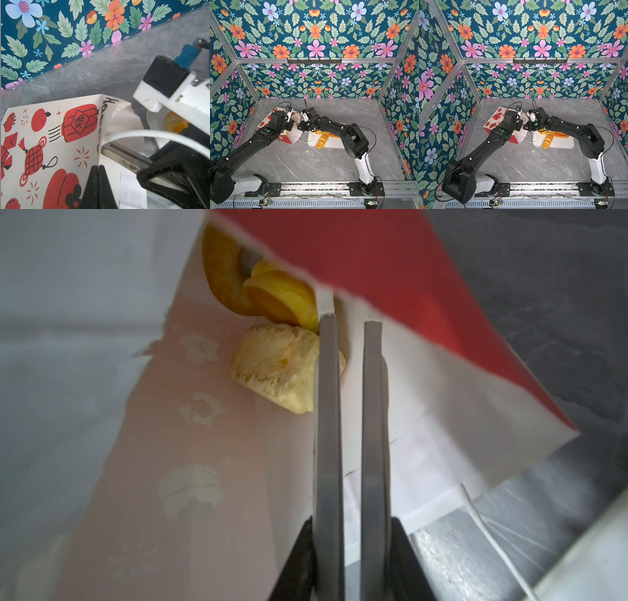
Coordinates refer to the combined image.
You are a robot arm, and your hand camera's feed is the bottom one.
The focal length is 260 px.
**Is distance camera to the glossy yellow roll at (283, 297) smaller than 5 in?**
No

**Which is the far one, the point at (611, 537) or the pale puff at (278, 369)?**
The pale puff at (278, 369)

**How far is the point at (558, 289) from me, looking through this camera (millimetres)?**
116 mm

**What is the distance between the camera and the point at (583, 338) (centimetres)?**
10.9 cm

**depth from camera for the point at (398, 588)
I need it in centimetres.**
6.5 cm

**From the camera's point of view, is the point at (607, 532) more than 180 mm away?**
No

